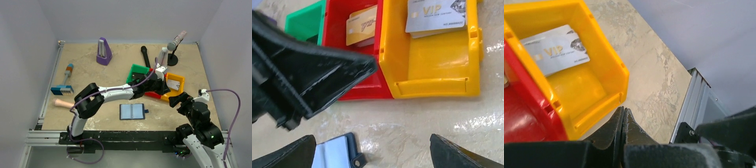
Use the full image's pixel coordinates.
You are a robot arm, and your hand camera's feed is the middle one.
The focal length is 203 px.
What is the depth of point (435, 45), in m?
0.314
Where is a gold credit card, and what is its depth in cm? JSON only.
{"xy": [360, 19], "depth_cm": 36.3}
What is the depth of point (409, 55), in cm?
33.4
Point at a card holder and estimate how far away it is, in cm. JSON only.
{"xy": [335, 165], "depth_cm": 38.4}
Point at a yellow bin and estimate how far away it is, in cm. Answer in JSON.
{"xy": [435, 85], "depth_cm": 26.7}
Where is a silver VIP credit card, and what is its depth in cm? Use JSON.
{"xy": [435, 11], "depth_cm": 28.7}
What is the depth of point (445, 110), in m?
0.297
